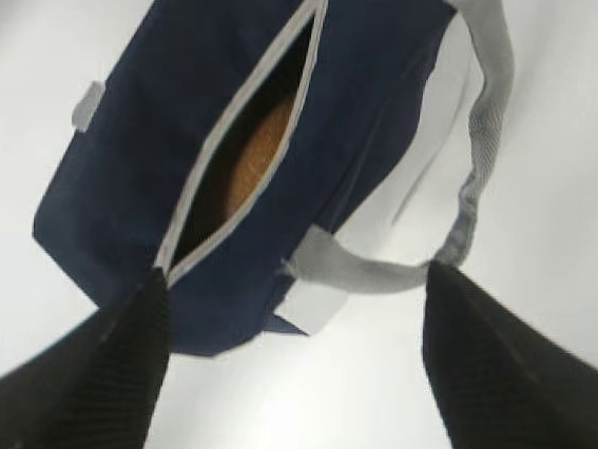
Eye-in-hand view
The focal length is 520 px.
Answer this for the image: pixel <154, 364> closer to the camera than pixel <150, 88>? Yes.
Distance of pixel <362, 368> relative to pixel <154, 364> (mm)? 286 mm.
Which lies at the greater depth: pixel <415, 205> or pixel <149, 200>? Pixel <415, 205>.
